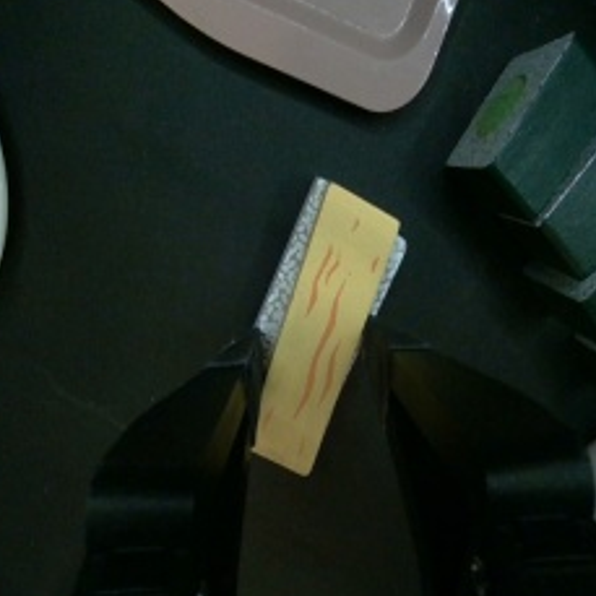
### How far does the camera sit from the pink tray @ <326, 22>?
13.9 centimetres

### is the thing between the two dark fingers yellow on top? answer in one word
yes

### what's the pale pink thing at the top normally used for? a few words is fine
holding or serving things

### Please report the distance between the lens and pixel <566, 311>.
14.5 centimetres

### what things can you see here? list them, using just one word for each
tray, blocks, gripper, table

### Quick one: depth of the black table @ <118, 251>?
15.4 centimetres

